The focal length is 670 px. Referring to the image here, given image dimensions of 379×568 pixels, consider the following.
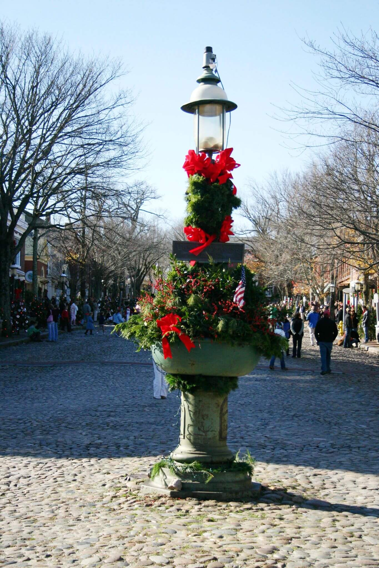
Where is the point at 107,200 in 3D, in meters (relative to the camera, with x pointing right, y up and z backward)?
(-3.40, 3.46, -27.62)

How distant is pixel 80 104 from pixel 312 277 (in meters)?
25.8

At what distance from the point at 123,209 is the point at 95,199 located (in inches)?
54.1

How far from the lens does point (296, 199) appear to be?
103 feet

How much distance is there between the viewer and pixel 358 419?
33.4 ft

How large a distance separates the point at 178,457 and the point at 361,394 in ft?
28.5

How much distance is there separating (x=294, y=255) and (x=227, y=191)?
37.5 meters

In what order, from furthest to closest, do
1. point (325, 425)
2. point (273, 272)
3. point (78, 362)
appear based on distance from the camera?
point (273, 272), point (78, 362), point (325, 425)

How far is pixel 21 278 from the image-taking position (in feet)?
193

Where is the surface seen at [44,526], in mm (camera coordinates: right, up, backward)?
(-1025, -1717, -4738)

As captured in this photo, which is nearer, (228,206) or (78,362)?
(228,206)

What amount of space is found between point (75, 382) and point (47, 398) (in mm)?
2768

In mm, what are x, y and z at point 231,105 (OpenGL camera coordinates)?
(387, 1659, -6223)

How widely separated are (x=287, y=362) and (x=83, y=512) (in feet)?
55.1

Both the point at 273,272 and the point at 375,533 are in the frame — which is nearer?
the point at 375,533

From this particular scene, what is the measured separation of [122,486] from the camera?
5934mm

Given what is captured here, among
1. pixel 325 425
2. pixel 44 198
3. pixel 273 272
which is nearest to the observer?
pixel 325 425

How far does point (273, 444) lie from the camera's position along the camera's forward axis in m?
7.98

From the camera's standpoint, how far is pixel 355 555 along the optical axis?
4.14m

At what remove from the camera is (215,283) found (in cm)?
567

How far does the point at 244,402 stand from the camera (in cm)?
1180

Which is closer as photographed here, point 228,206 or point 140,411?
point 228,206

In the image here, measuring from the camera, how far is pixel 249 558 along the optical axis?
405 cm
